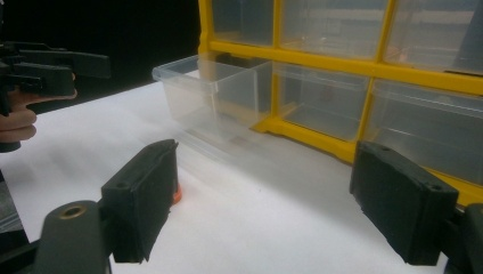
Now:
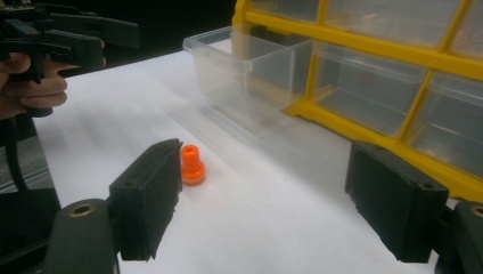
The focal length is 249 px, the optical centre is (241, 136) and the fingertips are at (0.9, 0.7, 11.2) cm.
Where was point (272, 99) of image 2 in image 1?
[241, 119]
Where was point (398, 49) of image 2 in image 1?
[343, 63]
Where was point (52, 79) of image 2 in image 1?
[21, 112]
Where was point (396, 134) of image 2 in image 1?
[355, 138]
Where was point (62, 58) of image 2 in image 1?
[31, 89]
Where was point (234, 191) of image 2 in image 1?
[210, 206]
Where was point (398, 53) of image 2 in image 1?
[344, 66]
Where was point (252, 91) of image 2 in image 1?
[221, 113]
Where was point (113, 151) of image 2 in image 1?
[86, 180]
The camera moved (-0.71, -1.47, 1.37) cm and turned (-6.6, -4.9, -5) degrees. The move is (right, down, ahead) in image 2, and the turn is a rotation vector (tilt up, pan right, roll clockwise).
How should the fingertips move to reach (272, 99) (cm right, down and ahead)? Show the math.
In image 1: (241, 119)
Lens distortion: small
Without the rotation = (241, 119) rotated by (6.6, 4.9, 5) degrees = (265, 91)
Parallax in y = 91 - 99 = -8 px, too small to triangulate
Depth ~ 29.5 cm
Right of the camera = (x - centre x) * depth / focal length = (272 - 241) * 29.5 / 249 = 3.7 cm
Down from the camera = (y - centre y) * depth / focal length = (99 - 136) * 29.5 / 249 = -4.4 cm
Offset = (right, down, depth) - fingertips = (3.7, -4.4, 29.5) - (0.9, 0.7, 11.2) = (2.8, -5.1, 18.3) cm
Between the fingers? no
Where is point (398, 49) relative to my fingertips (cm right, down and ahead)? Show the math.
In image 1: (343, 63)
Lens distortion: small
Without the rotation = (343, 63) rotated by (6.6, 4.9, 5) degrees = (382, 38)
Parallax in x = 382 - 398 = -16 px
Pixels from centre = 382 - 241 = 141 px
Depth = (focal length * move right - pixels from centre * move ahead) / parallax = (249 * (-0.71) - 141 * 1.37) / (-16) = (-176.79 - 193.17) / (-16) = -369.96 / (-16) = 23.1 cm
Right of the camera ~ 14.8 cm
Down from the camera ~ -8.2 cm
Offset = (right, down, depth) - fingertips = (14.8, -8.2, 23.1) - (0.9, 0.7, 11.2) = (13.9, -8.9, 11.9) cm
Between the fingers? no
